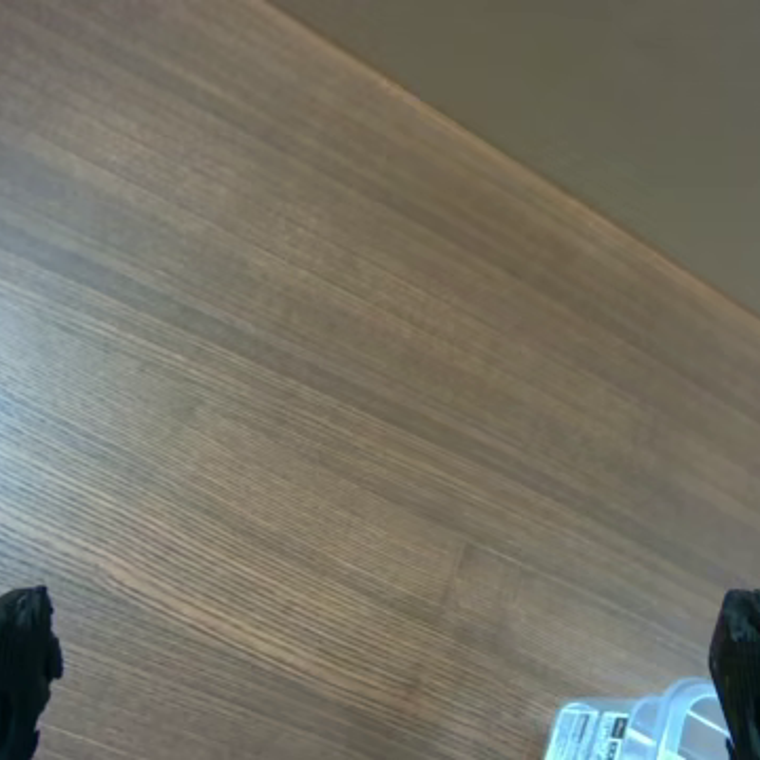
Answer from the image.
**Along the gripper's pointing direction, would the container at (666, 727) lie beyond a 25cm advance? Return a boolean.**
false

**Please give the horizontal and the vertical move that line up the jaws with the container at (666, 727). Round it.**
11cm right and 18cm down, roughly.

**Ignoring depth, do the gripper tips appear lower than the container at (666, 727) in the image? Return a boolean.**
False.

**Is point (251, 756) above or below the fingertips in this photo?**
In the photo, point (251, 756) is below the fingertips.

